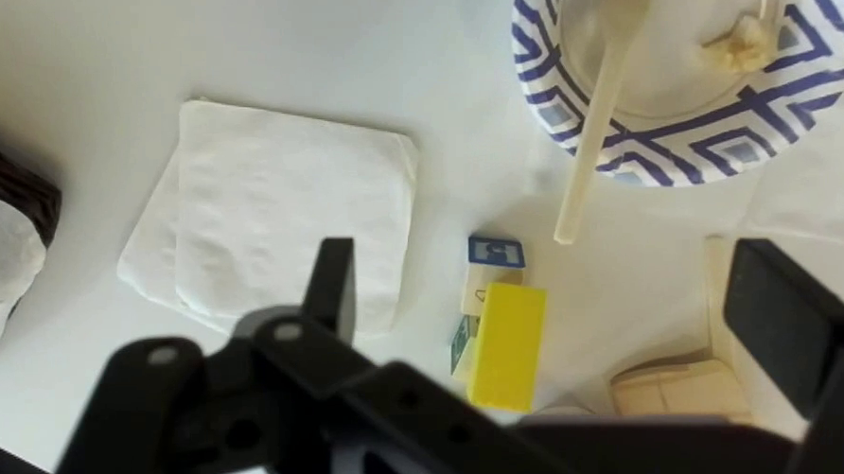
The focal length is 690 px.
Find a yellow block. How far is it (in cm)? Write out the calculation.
Position in the image: (514, 307)
Endpoints: (498, 408), (516, 286)
Span in the image = √((516 − 498)² + (408 − 286)²) = 123 px
Actual span ≈ 6.3 cm
Distance from the camera = focal length × actual span / span in the image = 690 × 6.3 / 123 = 35.3 cm
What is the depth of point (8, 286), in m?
0.301
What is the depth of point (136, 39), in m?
0.341
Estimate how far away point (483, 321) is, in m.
0.337
